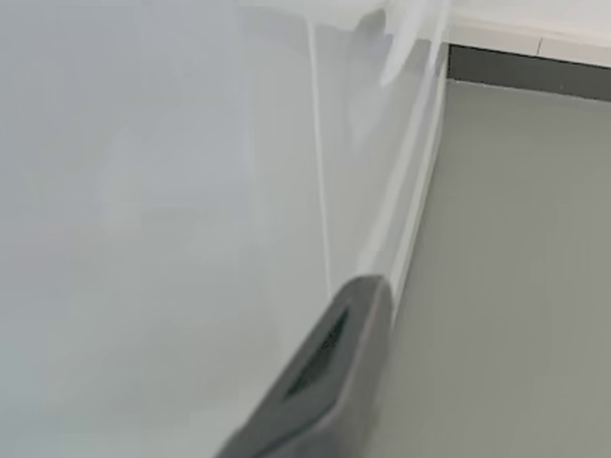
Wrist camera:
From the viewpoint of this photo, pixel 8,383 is 0.34 m away.
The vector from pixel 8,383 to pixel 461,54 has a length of 0.65 m.
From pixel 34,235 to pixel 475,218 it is 0.50 m.
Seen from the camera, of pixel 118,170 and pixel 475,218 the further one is pixel 475,218.
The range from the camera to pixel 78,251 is 0.27 m.
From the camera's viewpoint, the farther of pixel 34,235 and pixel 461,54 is pixel 461,54.
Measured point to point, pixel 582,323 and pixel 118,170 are 0.47 m apart.
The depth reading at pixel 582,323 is 0.60 m.
